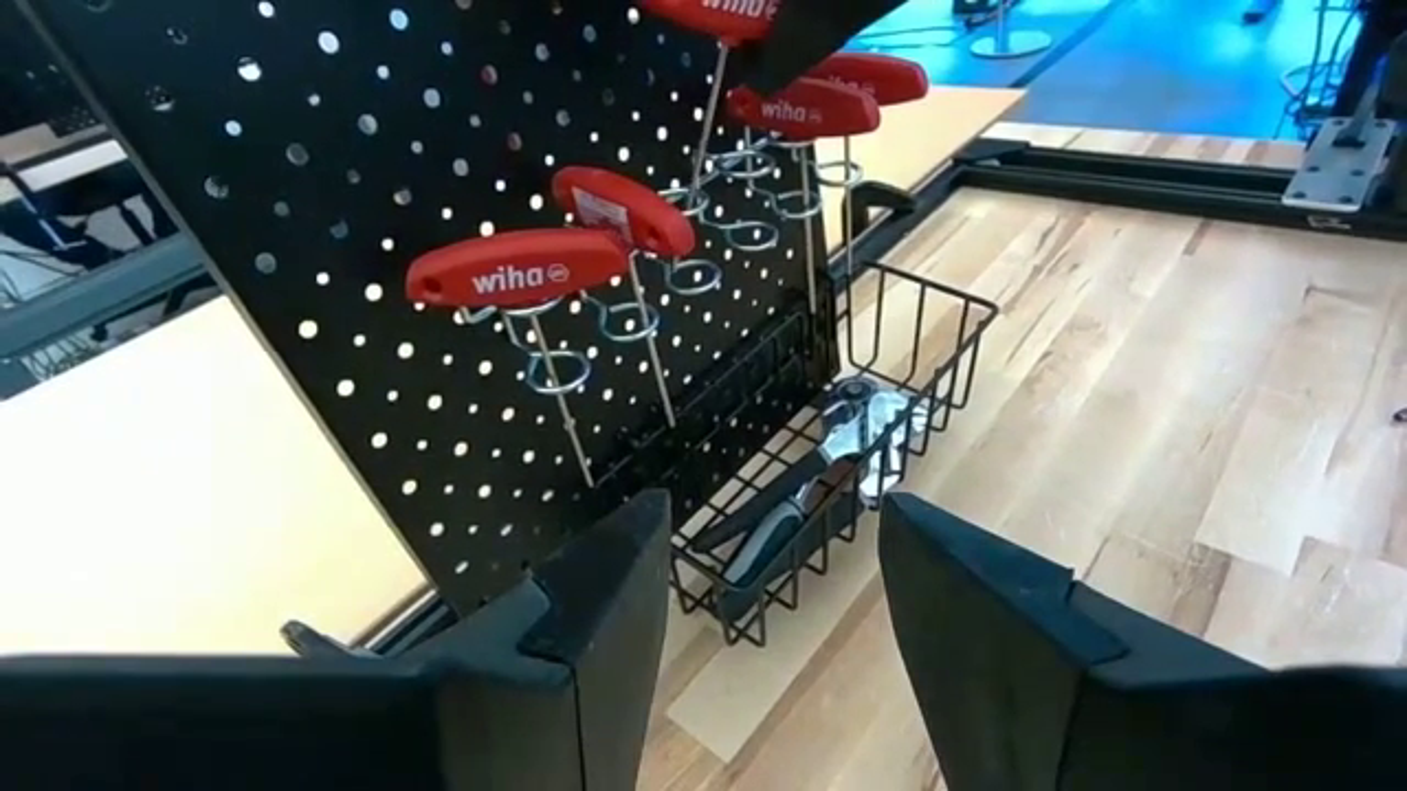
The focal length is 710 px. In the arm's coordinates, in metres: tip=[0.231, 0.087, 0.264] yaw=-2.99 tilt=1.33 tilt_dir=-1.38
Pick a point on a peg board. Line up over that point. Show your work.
Peg board: pixel (348, 132)
Spot straight below the gripper: below the picture
Offset right in the picture: about -0.128 m
Offset up in the picture: about 0.164 m
Picture right, in the arm's axes = (cos(yaw), sin(yaw)) = (cos(-2.99), sin(-2.99)) = (-0.989, -0.151)
Picture up, in the arm's axes = (-sin(yaw), cos(yaw)) = (0.151, -0.989)
Move = offset right * picture right + offset up * picture up = -0.128 * (-0.989, -0.151) + 0.164 * (0.151, -0.989) = (0.151, -0.143) m
Goal = tip + move = (0.231, 0.087) + (0.151, -0.143) = (0.382, -0.056) m
Distance to move = sqrt(0.151^2 + (-0.143)^2) = 0.208 m
Lined up already (within 0.02 m)? 0.208 >= 0.02, so no
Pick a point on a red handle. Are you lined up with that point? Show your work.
Red handle: pixel (612, 205)
Spot straight below the gripper: below the picture
Offset right in the picture: about -0.048 m
Offset up in the picture: about 0.175 m
Picture right, in the arm's axes = (cos(yaw), sin(yaw)) = (cos(-2.99), sin(-2.99)) = (-0.989, -0.151)
Picture up, in the arm's axes = (-sin(yaw), cos(yaw)) = (0.151, -0.989)
Move = offset right * picture right + offset up * picture up = -0.048 * (-0.989, -0.151) + 0.175 * (0.151, -0.989) = (0.074, -0.166) m
Goal = tip + move = (0.231, 0.087) + (0.074, -0.166) = (0.305, -0.079) m
Distance to move = sqrt(0.074^2 + (-0.166)^2) = 0.182 m
Lined up (within 0.02 m)? 0.182 >= 0.02, so no
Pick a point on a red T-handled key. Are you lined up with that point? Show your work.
Red T-handled key: pixel (818, 108)
Spot straight below the gripper: below the picture
Offset right in the picture: about 0.038 m
Offset up in the picture: about 0.260 m
Picture right, in the arm's axes = (cos(yaw), sin(yaw)) = (cos(-2.99), sin(-2.99)) = (-0.989, -0.151)
Picture up, in the arm's axes = (-sin(yaw), cos(yaw)) = (0.151, -0.989)
Move = offset right * picture right + offset up * picture up = 0.038 * (-0.989, -0.151) + 0.260 * (0.151, -0.989) = (0.002, -0.263) m
Goal = tip + move = (0.231, 0.087) + (0.002, -0.263) = (0.233, -0.176) m
Distance to move = sqrt(0.002^2 + (-0.263)^2) = 0.263 m
Lined up (within 0.02 m)? 0.263 >= 0.02, so no
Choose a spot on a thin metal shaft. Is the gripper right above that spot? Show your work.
Thin metal shaft: pixel (555, 381)
Spot straight below the gripper: below the picture
Offset right in the picture: about -0.095 m
Offset up in the picture: about 0.193 m
Picture right, in the arm's axes = (cos(yaw), sin(yaw)) = (cos(-2.99), sin(-2.99)) = (-0.989, -0.151)
Picture up, in the arm's axes = (-sin(yaw), cos(yaw)) = (0.151, -0.989)
Move = offset right * picture right + offset up * picture up = -0.095 * (-0.989, -0.151) + 0.193 * (0.151, -0.989) = (0.123, -0.177) m
Goal = tip + move = (0.231, 0.087) + (0.123, -0.177) = (0.354, -0.090) m
Distance to move = sqrt(0.123^2 + (-0.177)^2) = 0.216 m
Lined up (within 0.02 m)? 0.216 >= 0.02, so no
